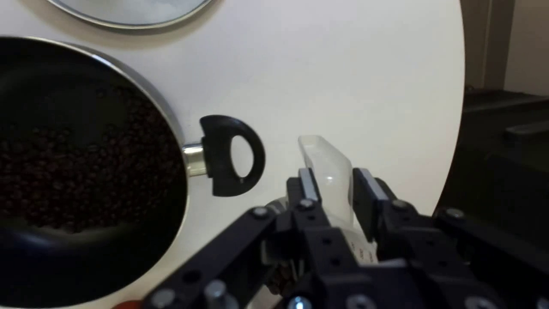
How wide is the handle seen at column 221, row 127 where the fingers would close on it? The handle seen at column 221, row 127: about 2.2 inches.
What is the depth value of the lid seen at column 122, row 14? 13.1 inches or so.
